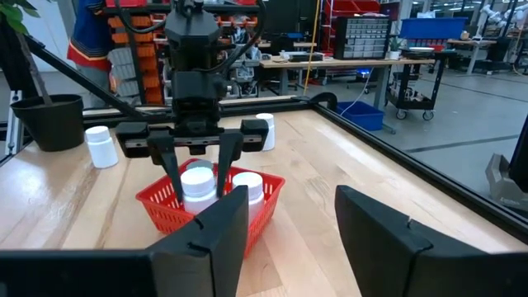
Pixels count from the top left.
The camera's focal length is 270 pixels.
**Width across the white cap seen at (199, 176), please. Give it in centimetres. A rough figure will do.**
4 centimetres

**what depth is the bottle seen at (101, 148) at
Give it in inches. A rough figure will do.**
18 inches

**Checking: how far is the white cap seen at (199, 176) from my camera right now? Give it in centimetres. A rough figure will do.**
31 centimetres

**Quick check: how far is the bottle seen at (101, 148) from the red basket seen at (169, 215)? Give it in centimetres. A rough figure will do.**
26 centimetres

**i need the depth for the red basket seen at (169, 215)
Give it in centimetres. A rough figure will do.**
30 centimetres

